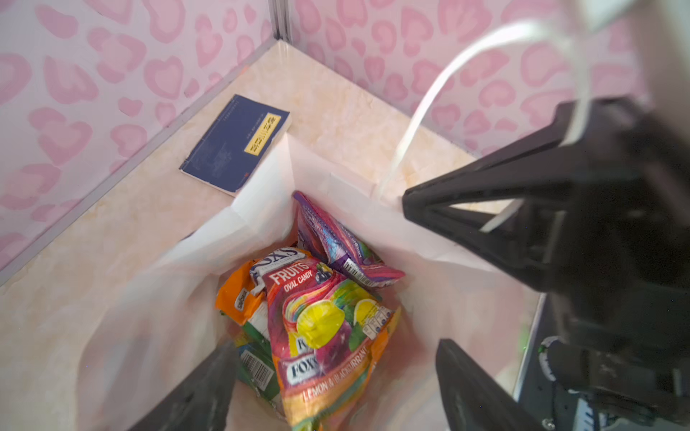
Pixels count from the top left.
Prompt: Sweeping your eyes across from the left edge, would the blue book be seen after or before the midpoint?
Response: before

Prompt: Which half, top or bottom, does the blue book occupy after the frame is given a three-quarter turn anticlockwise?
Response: top

